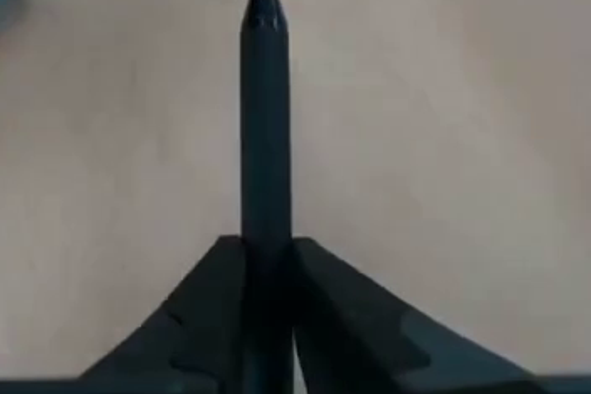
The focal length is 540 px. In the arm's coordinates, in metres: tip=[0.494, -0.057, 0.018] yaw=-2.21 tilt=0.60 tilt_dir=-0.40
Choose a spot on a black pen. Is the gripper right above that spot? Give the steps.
Black pen: pixel (264, 106)
Going straight down, the gripper lands at: (272, 263)
Offset right in the image ≈ 0.000 m
Offset up in the image ≈ 0.029 m
Image right, in the arm's axes = (cos(yaw), sin(yaw)) = (cos(-2.21), sin(-2.21)) = (-0.597, -0.803)
Image up, in the arm's axes = (-sin(yaw), cos(yaw)) = (0.803, -0.597)
Move = offset right · image right + offset up · image up = 0.000 · (-0.597, -0.803) + 0.029 · (0.803, -0.597) = (0.023, -0.017) m
Target = tip + move = (0.494, -0.057) + (0.023, -0.017) = (0.517, -0.074) m
Distance to move = √(0.023² + (-0.017)²) = 0.029 m
Lined up (within 0.02 m)? 0.029 ≥ 0.02, so no
